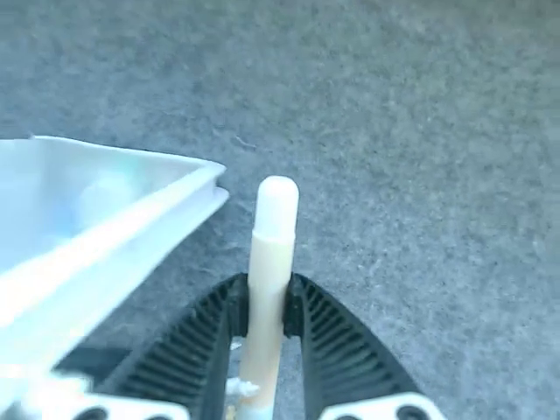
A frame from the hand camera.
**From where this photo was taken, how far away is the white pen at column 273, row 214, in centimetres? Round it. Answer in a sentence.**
Measured from the camera, the white pen at column 273, row 214 is 11 centimetres away.

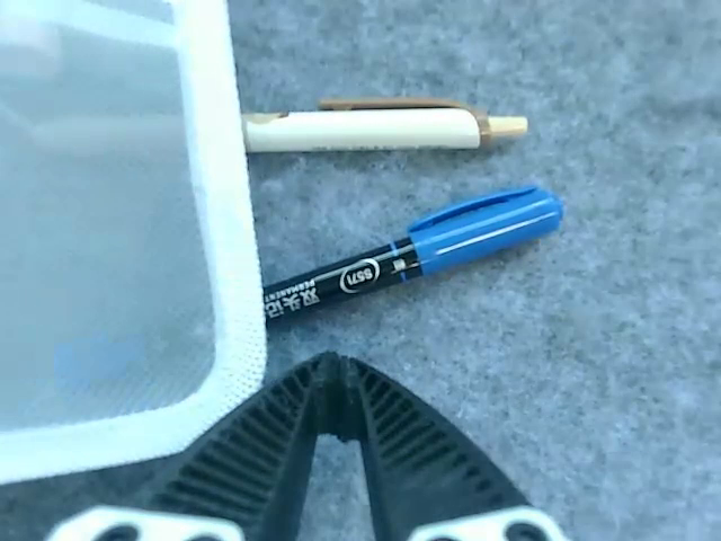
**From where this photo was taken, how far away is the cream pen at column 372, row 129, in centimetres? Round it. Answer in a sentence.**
Measured from the camera, the cream pen at column 372, row 129 is 14 centimetres away.

